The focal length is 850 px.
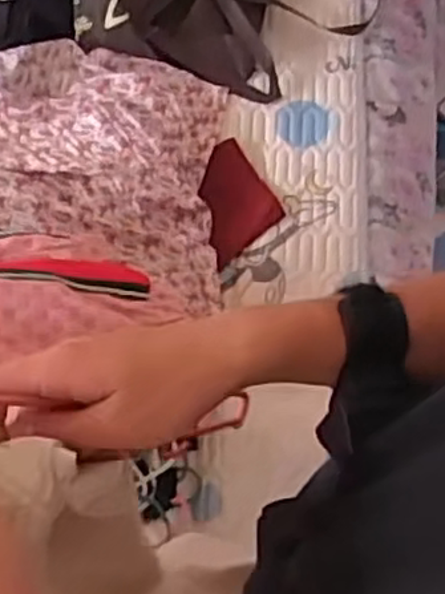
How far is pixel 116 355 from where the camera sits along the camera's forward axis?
0.436 meters

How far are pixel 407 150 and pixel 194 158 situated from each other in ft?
0.989

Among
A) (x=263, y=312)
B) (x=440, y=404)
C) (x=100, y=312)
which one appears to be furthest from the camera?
(x=100, y=312)

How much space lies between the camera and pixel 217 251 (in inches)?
43.78

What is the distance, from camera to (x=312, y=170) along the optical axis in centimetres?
114.9

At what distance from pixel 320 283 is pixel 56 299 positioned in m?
0.352

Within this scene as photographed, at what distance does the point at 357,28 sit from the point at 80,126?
42.7cm

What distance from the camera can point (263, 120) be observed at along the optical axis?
118.4 cm

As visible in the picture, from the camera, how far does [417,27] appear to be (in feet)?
4.055

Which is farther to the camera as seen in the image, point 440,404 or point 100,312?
point 100,312

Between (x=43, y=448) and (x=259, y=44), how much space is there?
892 mm

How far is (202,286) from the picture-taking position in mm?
1090

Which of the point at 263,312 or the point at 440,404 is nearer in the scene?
the point at 440,404

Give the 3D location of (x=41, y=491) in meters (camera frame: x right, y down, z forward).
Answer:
(-0.087, 0.093, 0.427)

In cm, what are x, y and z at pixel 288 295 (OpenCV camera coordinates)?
(8.6, -0.3, 109.6)

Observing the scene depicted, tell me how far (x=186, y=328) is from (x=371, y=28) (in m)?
0.897

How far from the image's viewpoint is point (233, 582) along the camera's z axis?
0.676m

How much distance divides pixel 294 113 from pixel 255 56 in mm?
103

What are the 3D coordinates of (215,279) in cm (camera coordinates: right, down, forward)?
(-0.8, -2.4, 109.7)

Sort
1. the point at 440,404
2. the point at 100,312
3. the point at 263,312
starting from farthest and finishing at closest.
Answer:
1. the point at 100,312
2. the point at 263,312
3. the point at 440,404

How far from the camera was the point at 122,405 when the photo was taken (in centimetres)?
42.9

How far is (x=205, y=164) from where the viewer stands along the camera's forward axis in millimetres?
1160
